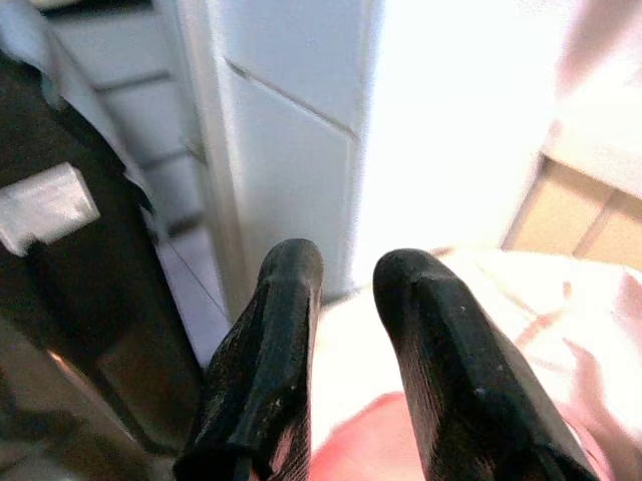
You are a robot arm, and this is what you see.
What distance separates the surface at (x=225, y=131) from the camera, in cm?
Answer:
Looks like 27.3 cm.
4 cm: is the surface at (x=273, y=293) farther than that from the camera?
Answer:
Yes.
Of the two, the surface at (x=456, y=369) and the surface at (x=40, y=344), which is closest to the camera?
Answer:
The surface at (x=456, y=369) is closer.
How far from the camera would you say the surface at (x=257, y=189) is, in cm?
Answer:
I'd estimate 28.9 cm.
